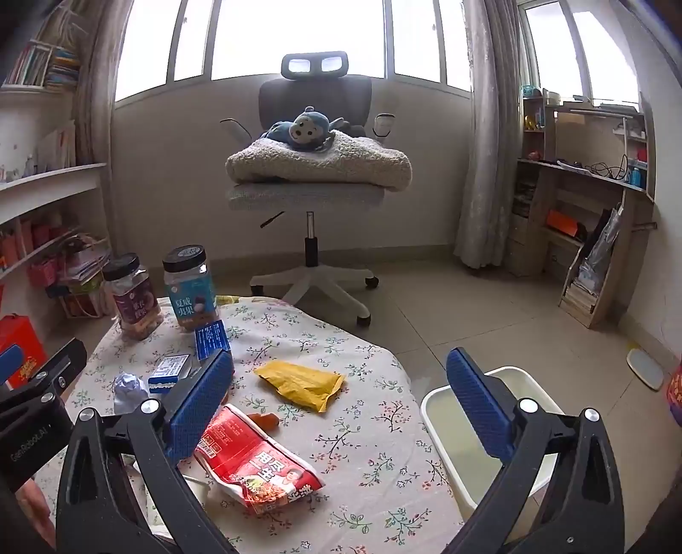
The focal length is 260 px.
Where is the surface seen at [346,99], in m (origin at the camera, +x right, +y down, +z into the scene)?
(0.025, -0.785, 0.962)

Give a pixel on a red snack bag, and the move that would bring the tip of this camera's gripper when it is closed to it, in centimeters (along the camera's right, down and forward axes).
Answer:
[256, 465], offset (-9.1, 16.0, 8.7)

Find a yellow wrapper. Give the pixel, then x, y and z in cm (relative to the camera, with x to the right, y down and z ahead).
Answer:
(303, 384), at (-5.4, 15.1, 35.4)

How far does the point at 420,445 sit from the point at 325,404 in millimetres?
139

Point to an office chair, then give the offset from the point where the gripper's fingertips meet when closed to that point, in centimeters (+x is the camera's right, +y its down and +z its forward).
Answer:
[316, 188], offset (-7.0, -28.5, 56.1)

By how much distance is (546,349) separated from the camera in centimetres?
77.2

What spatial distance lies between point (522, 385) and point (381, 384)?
262 mm

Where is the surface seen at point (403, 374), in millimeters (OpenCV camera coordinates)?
(103, 158, 407)

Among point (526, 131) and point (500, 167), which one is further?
point (526, 131)

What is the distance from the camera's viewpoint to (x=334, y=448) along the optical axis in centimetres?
27.5

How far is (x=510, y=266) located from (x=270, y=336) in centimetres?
151.0

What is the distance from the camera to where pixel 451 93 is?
1.184 m

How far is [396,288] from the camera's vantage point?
1.225m

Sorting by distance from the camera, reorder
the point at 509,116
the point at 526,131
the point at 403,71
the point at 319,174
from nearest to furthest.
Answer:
the point at 319,174 → the point at 509,116 → the point at 403,71 → the point at 526,131

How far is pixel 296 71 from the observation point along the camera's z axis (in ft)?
3.041

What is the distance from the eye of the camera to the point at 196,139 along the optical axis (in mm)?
1023

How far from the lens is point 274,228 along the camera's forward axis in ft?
4.331

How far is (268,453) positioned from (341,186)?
0.647 m

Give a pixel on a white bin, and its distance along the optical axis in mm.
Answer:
(435, 409), 351 mm

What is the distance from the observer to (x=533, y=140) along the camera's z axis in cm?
126.2

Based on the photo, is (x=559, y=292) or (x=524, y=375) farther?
(x=559, y=292)
